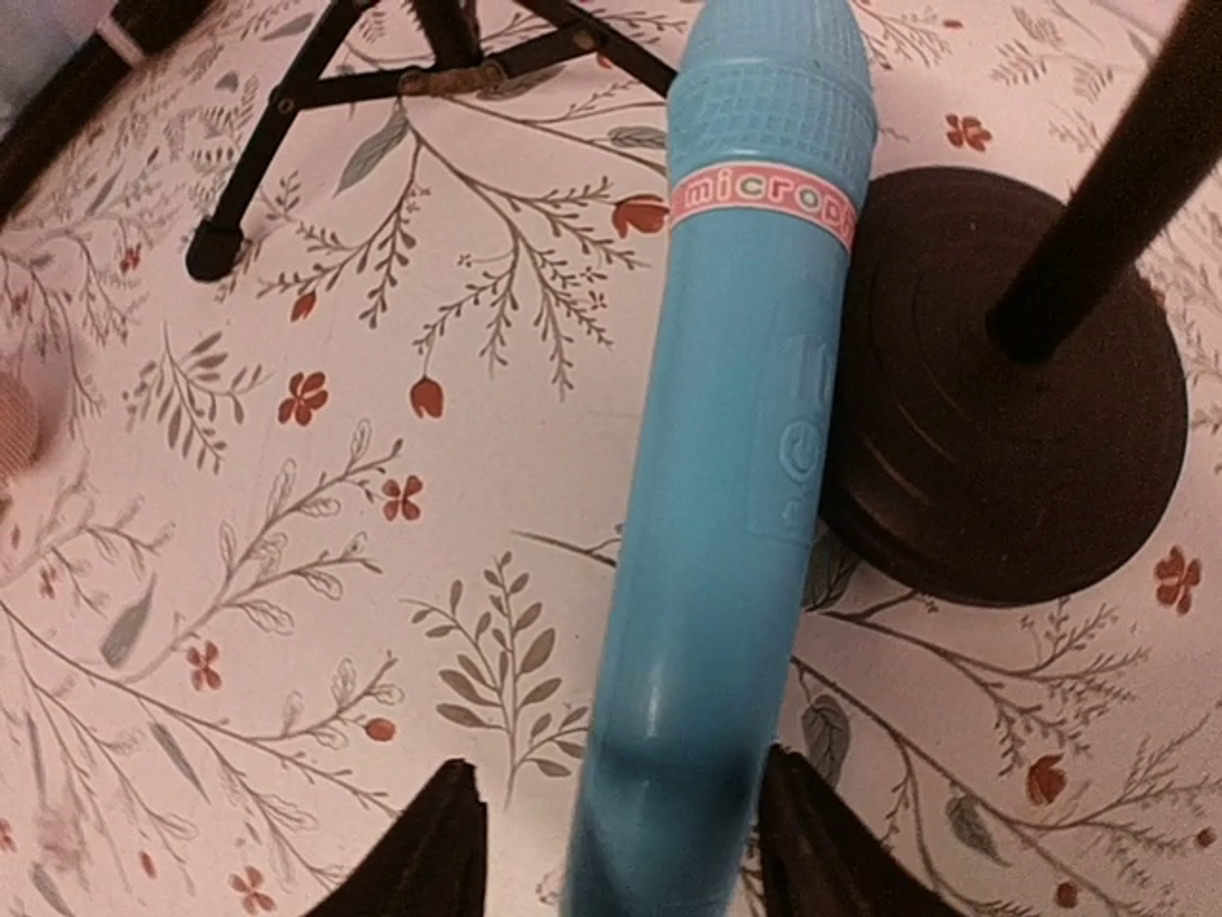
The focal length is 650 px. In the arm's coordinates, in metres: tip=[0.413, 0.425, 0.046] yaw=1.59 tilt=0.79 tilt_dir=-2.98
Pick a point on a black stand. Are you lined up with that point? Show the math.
Black stand: at (1012, 411)
Going straight down, the gripper lands at: (621, 788)
Gap right in the image: about 0.083 m
Gap up in the image: about 0.064 m
Image right, in the arm's axes = (cos(yaw), sin(yaw)) = (cos(1.59), sin(1.59)) = (-0.019, 1.000)
Image up, in the arm's axes = (-sin(yaw), cos(yaw)) = (-1.000, -0.019)
Move = gap right * image right + gap up * image up = 0.083 * (-0.019, 1.000) + 0.064 * (-1.000, -0.019) = (-0.066, 0.082) m
Target = tip + move = (0.413, 0.425) + (-0.066, 0.082) = (0.347, 0.507) m
Length of the move = sqrt((-0.066)^2 + 0.082^2) = 0.105 m
Lined up (within 0.02 m)? 0.105 >= 0.02, so no
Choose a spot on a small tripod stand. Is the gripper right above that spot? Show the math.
Small tripod stand: at (461, 67)
Going straight down, the gripper lands at: (621, 788)
Gap right in the image: about -0.046 m
Gap up in the image: about 0.187 m
Image right, in the arm's axes = (cos(yaw), sin(yaw)) = (cos(1.59), sin(1.59)) = (-0.019, 1.000)
Image up, in the arm's axes = (-sin(yaw), cos(yaw)) = (-1.000, -0.019)
Move = gap right * image right + gap up * image up = -0.046 * (-0.019, 1.000) + 0.187 * (-1.000, -0.019) = (-0.186, -0.050) m
Target = tip + move = (0.413, 0.425) + (-0.186, -0.050) = (0.227, 0.375) m
Length of the move = sqrt((-0.186)^2 + (-0.050)^2) = 0.193 m
Lined up (within 0.02 m)? 0.193 >= 0.02, so no
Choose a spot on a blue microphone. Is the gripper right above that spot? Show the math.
Blue microphone: at (770, 109)
Going straight down, the gripper lands at: (621, 788)
Gap right in the image: about 0.034 m
Gap up in the image: about 0.113 m
Image right, in the arm's axes = (cos(yaw), sin(yaw)) = (cos(1.59), sin(1.59)) = (-0.019, 1.000)
Image up, in the arm's axes = (-sin(yaw), cos(yaw)) = (-1.000, -0.019)
Move = gap right * image right + gap up * image up = 0.034 * (-0.019, 1.000) + 0.113 * (-1.000, -0.019) = (-0.114, 0.032) m
Target = tip + move = (0.413, 0.425) + (-0.114, 0.032) = (0.299, 0.457) m
Length of the move = sqrt((-0.114)^2 + 0.032^2) = 0.118 m
Lined up (within 0.02 m)? 0.118 >= 0.02, so no
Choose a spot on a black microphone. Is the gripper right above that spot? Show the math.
Black microphone: at (138, 29)
Going straight down, the gripper lands at: (621, 788)
Gap right in the image: about -0.254 m
Gap up in the image: about 0.317 m
Image right, in the arm's axes = (cos(yaw), sin(yaw)) = (cos(1.59), sin(1.59)) = (-0.019, 1.000)
Image up, in the arm's axes = (-sin(yaw), cos(yaw)) = (-1.000, -0.019)
Move = gap right * image right + gap up * image up = -0.254 * (-0.019, 1.000) + 0.317 * (-1.000, -0.019) = (-0.312, -0.260) m
Target = tip + move = (0.413, 0.425) + (-0.312, -0.260) = (0.101, 0.165) m
Length of the move = sqrt((-0.312)^2 + (-0.260)^2) = 0.406 m
Lined up (within 0.02 m)? 0.406 >= 0.02, so no
